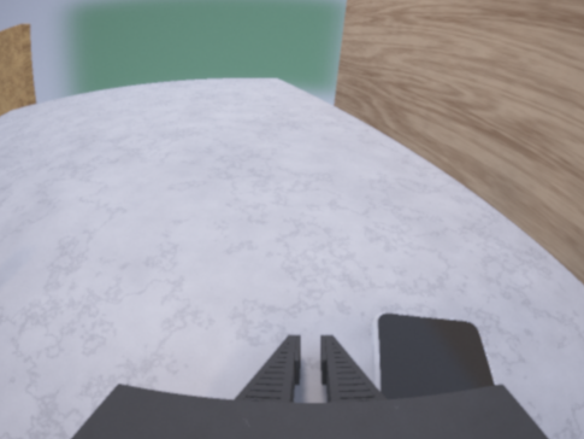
### What's the camera's distance to point (532, 265)?
I'd say 9 in.

### Who's closer to the camera, point (375, 259) or point (540, 127)?
Point (375, 259) sits closer.

### If I drew a straight line from point (501, 209) to point (434, 302), how long would it be?
About 21 in.

### Point (501, 209) is further than point (49, 290) by how much?
16 in.

### Estimate how far from the lens point (167, 296) is.
7 in, roughly.

### Straight-line distance, point (540, 127) to point (532, 265)?
About 16 in, straight-line.

### What distance separates point (375, 259) from point (49, 290)?
Around 9 in, point to point.

### Guess how far point (434, 302) is from the lens.
7 in or so.

